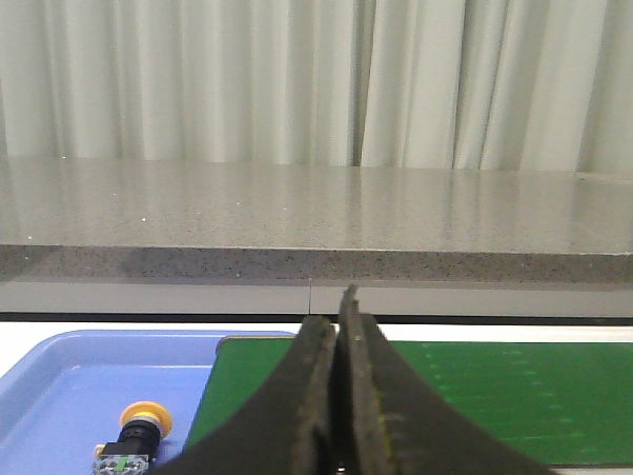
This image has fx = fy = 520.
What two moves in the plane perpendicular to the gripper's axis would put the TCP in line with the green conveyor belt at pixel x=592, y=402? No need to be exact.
7 inches right and 7 inches down.
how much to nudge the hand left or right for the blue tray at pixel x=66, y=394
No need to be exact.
9 inches left.
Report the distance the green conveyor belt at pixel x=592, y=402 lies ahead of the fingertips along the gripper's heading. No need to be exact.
About 8 inches.
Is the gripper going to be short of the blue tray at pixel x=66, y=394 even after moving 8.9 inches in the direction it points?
Yes.
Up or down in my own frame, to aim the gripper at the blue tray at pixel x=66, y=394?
Down.
